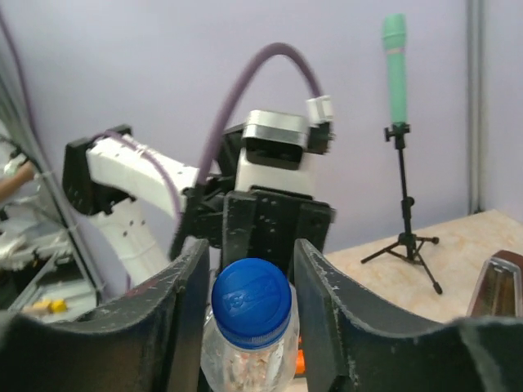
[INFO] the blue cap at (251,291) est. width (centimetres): 2.8
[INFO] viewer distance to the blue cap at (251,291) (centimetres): 12.2
